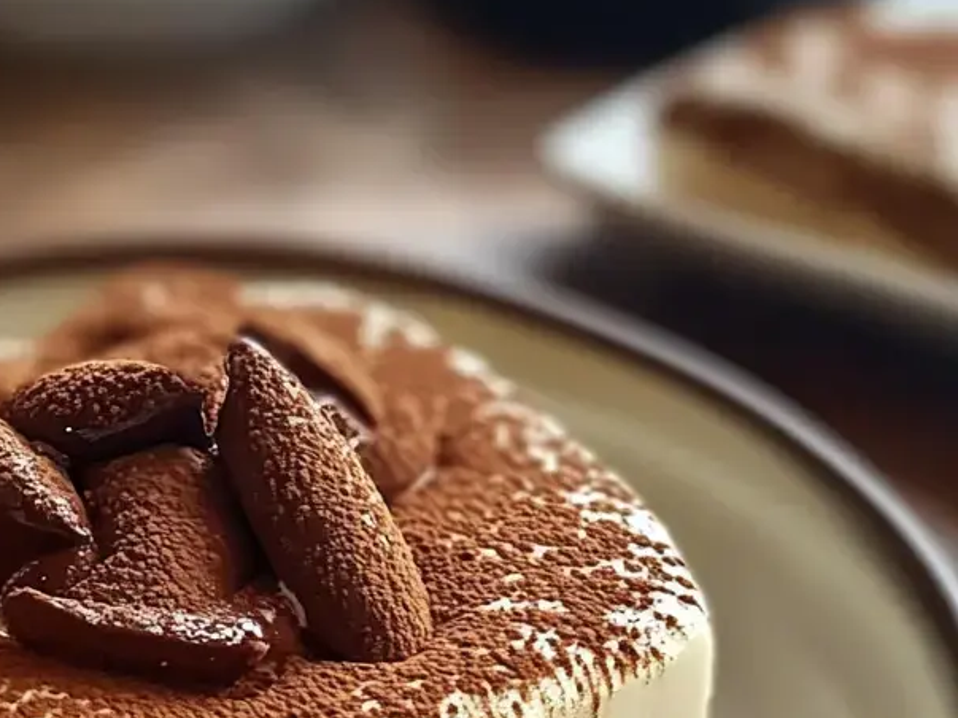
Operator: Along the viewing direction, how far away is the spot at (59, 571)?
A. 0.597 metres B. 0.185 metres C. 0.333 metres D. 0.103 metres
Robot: C
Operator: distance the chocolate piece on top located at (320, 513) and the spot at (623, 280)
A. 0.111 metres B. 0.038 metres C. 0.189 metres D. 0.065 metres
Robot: C
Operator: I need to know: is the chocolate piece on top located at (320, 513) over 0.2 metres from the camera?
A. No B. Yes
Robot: B
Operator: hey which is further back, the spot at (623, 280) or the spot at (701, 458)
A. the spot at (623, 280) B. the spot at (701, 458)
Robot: A
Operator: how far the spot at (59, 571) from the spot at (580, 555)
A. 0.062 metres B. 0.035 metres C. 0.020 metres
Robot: A
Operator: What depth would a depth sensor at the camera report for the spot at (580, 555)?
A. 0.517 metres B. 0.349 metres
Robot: B
